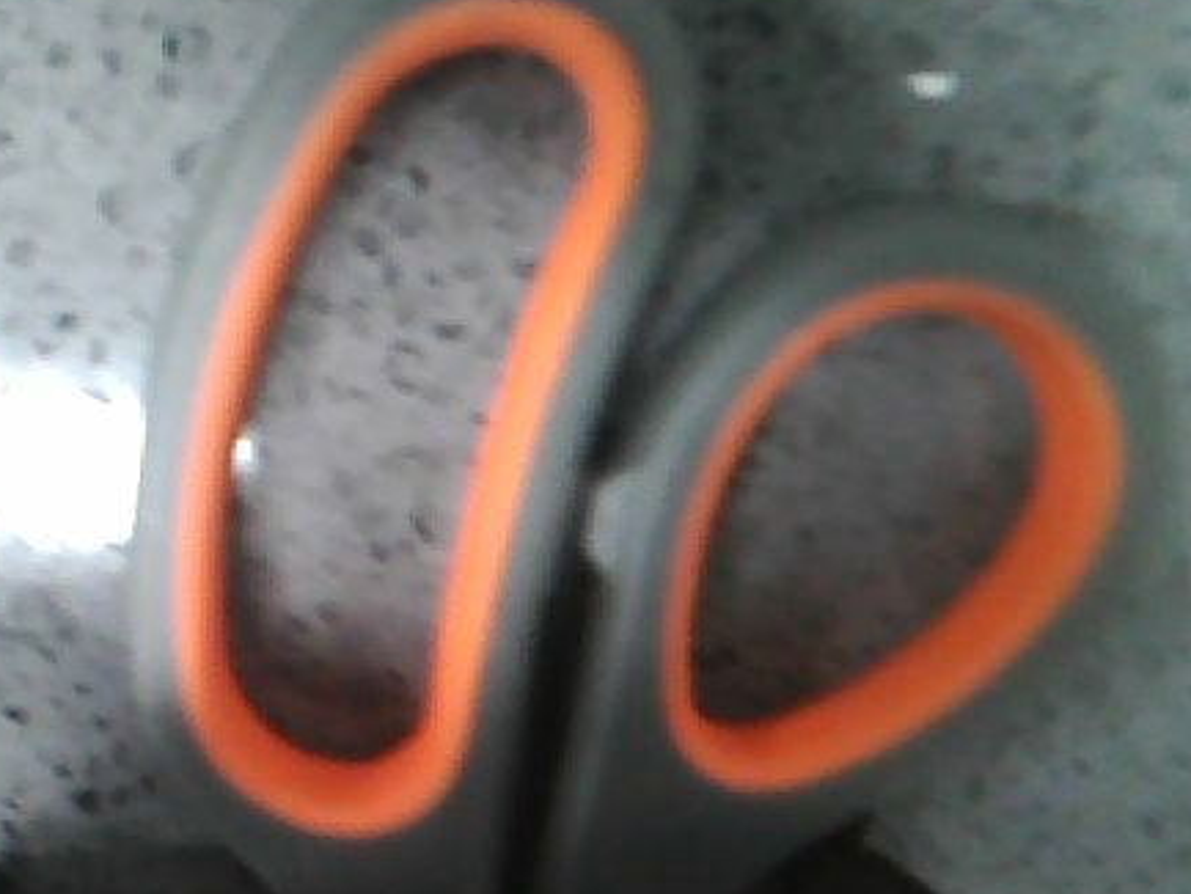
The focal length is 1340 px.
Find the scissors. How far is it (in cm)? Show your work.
Pixel: (501, 881)
Edge pixels: (153, 386), (871, 798)
Size in the image = sqrt((871 - 153)**2 + (798 - 386)**2) = 828 px
Physical size ~ 6.8 cm
Distance from the camera = focal length * physical size / size in the image = 1340 * 6.8 / 828 = 11.0 cm
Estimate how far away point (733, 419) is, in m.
0.104
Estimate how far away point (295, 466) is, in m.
0.114
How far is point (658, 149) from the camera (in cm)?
10.0
